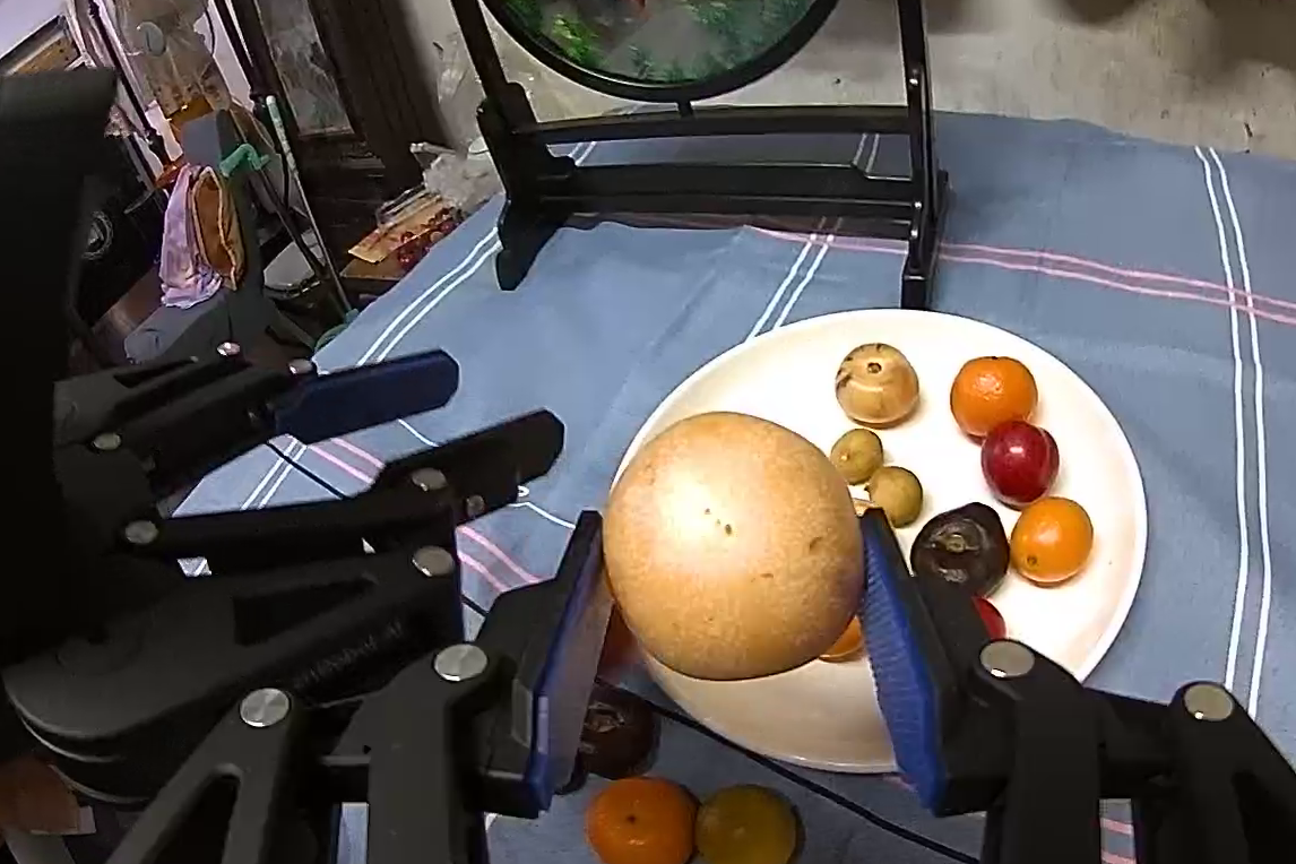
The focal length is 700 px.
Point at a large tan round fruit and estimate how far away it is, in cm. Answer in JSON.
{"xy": [731, 535], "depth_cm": 10.0}
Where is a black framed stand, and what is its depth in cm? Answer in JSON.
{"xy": [549, 188], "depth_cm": 58.4}
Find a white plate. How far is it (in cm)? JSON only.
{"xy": [812, 714], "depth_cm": 25.9}
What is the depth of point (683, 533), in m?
0.101
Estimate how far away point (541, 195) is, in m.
0.587
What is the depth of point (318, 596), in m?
0.090
